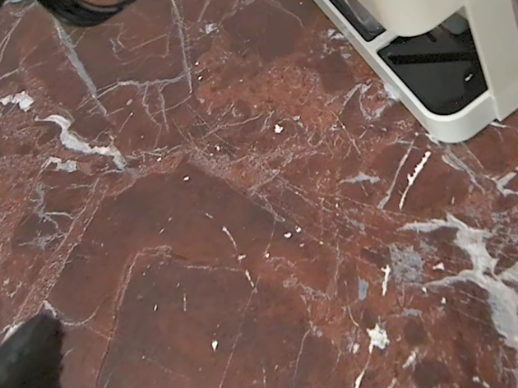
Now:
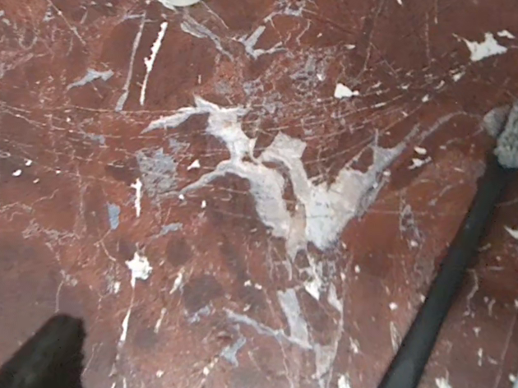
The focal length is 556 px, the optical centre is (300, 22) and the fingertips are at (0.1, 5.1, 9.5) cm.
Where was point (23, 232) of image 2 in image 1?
[284, 281]
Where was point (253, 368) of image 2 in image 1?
out of view
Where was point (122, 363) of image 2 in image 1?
out of view
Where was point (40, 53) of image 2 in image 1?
[323, 152]
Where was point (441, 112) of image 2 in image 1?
out of view
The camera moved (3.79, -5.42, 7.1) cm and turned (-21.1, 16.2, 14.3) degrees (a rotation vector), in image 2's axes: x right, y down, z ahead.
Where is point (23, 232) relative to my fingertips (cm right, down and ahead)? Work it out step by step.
Same point in image 1: (284, 281)
Lens distortion: small
Without the rotation = (284, 281) rotated by (21.1, -16.2, -14.3) degrees = (168, 80)
Parallax in y = 80 − 232 = -152 px
Pixels from centre = 80 − 22 = 58 px
Depth = (focal length × move down − pixels from centre × move ahead) ÷ parallax = (556 × (-5.42) − 58 × 7.1) ÷ (-152) = (-3013.52 − 411.8) ÷ (-152) = -3425.32 ÷ (-152) = 22.5 cm
Right of the camera ≈ -11.2 cm
Down from the camera ≈ 7.9 cm
From the fingertips = (right, down, depth) − fingertips = (-11.2, 7.9, 22.5) − (0.1, 5.1, 9.5) = (-11.3, 2.8, 13.0) cm
Between the fingers? no
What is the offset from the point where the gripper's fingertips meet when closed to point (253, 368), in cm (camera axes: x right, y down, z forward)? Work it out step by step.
Same point in image 1: out of view, so can't triangulate
Depth by eye ≈ 18.2 cm
Right of the camera ≈ -1.5 cm
Down from the camera ≈ 10.6 cm
From the fingertips = (right, down, depth) − fingertips = (-1.5, 10.6, 18.2) − (0.1, 5.1, 9.5) = (-1.6, 5.5, 8.7) cm
Between the fingers? no
